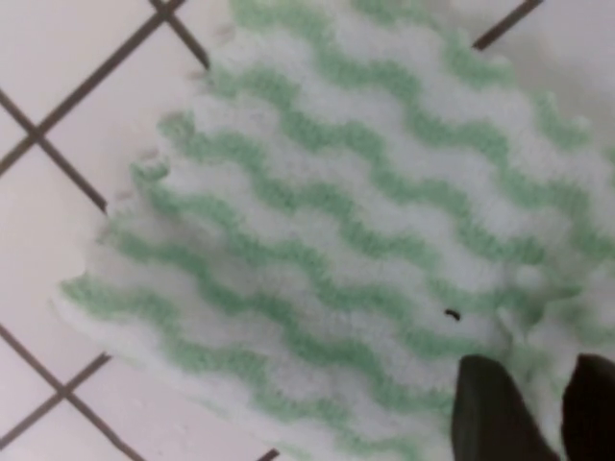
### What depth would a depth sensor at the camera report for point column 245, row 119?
around 13.1 cm

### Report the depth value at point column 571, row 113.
around 13.2 cm

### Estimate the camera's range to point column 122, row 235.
around 13.7 cm

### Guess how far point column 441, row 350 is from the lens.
around 14.3 cm

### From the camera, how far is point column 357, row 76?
around 13.0 cm

